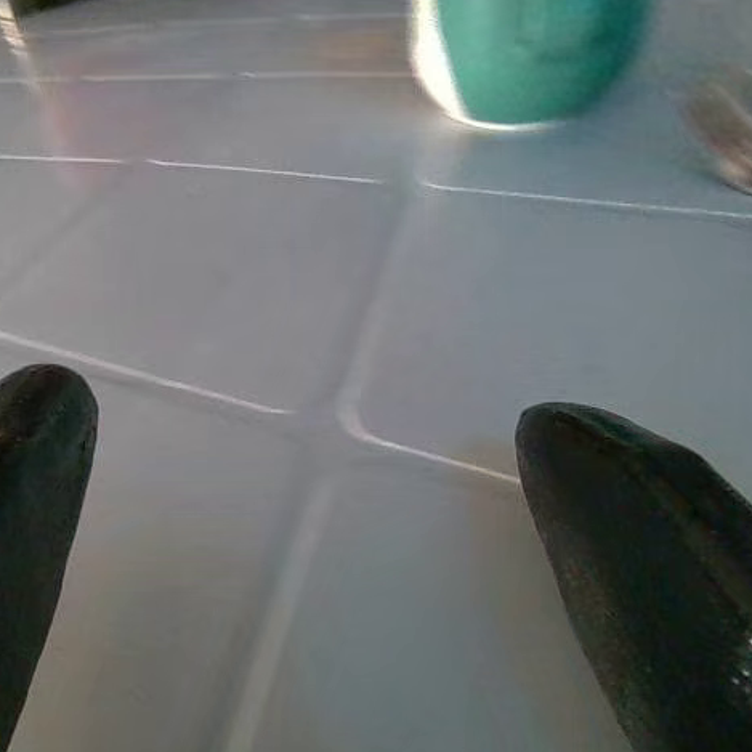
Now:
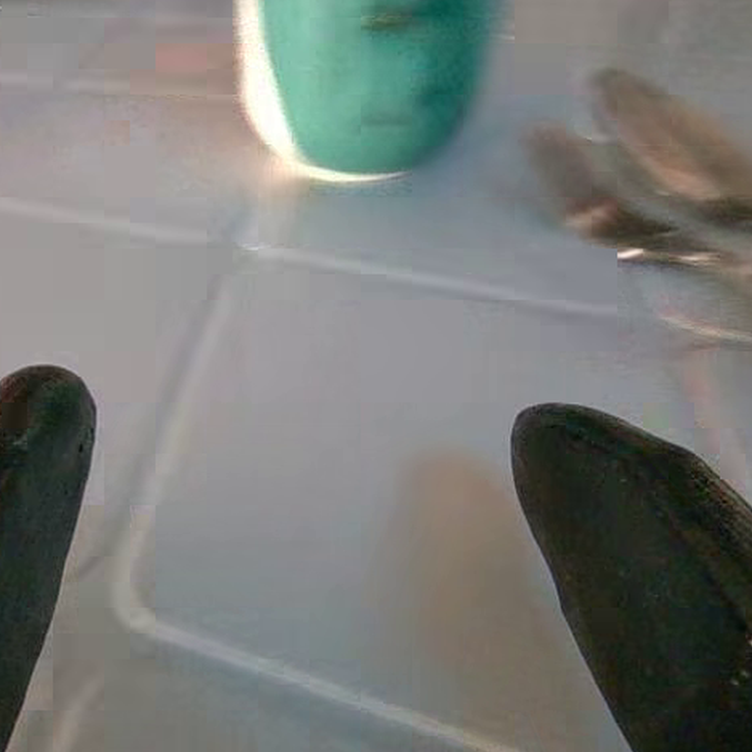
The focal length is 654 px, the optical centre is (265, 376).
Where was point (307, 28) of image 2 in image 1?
out of view
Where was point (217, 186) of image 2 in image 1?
[386, 143]
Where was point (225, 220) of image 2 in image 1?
[397, 168]
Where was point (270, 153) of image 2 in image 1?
[435, 110]
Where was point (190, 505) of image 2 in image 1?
[392, 366]
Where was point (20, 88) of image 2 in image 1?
[199, 83]
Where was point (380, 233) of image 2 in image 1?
[544, 170]
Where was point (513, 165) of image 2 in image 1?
[675, 110]
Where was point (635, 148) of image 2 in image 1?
out of view
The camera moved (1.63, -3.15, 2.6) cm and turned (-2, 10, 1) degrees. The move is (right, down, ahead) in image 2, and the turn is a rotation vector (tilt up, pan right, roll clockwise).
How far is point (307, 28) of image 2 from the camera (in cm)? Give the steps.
In image 1: out of view, so can't triangulate
Depth ≈ 15.9 cm
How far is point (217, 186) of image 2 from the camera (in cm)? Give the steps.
In image 1: (386, 143)
Lens distortion: small
With the camera's turn undone = (386, 143) rotated by (2, -10, -1) degrees = (267, 120)
Disparity in y = 120 − 186 = -66 px
Pixels from centre = 120 − 376 = -256 px
Depth = (focal length × move down − pixels from centre × move ahead) / disparity = (654 × (-3.15) − (-256) × 2.6) / (-66) = (-2060.1 − (-665.6)) / (-66) = -1394.5 / (-66) = 21.1 cm
